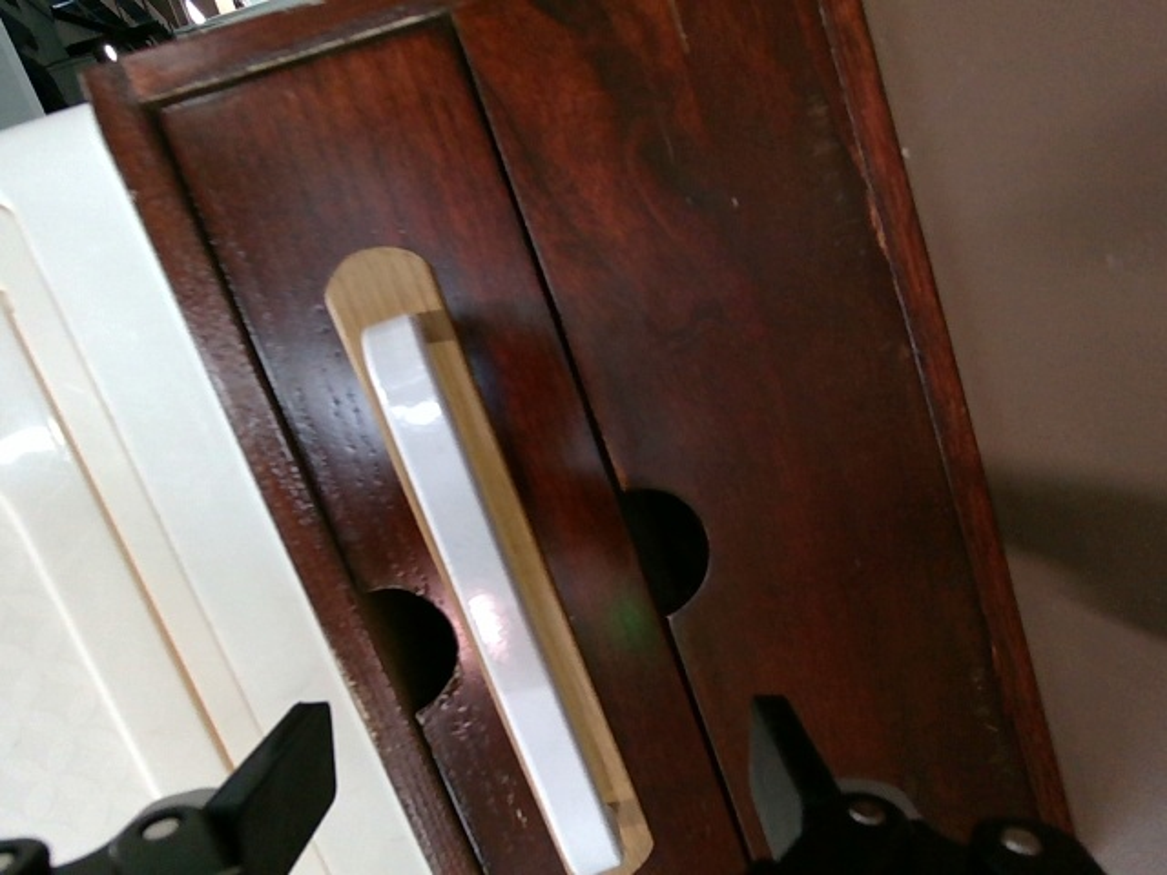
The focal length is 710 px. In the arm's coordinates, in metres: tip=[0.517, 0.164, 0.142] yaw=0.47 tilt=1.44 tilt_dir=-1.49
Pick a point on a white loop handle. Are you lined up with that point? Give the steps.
White loop handle: pixel (484, 602)
Spot straight below the gripper: (1106, 450)
Offset right in the picture ≈ -0.022 m
Offset up in the picture ≈ -0.011 m
Picture right, in the arm's axes = (cos(yaw), sin(yaw)) = (cos(0.47), sin(0.47)) = (0.892, 0.453)
Picture up, in the arm's axes = (-sin(yaw), cos(yaw)) = (-0.453, 0.892)
Move = offset right × picture right + offset up × picture up = -0.022 × (0.892, 0.453) + (-0.011) × (-0.453, 0.892) = (-0.015, -0.020) m
New position = tip + move = (0.517, 0.164) + (-0.015, -0.020) = (0.502, 0.144) m
Distance to move = √((-0.015)² + (-0.020)²) = 0.025 m
Lined up (within 0.02 m)? 0.025 ≥ 0.02, so no
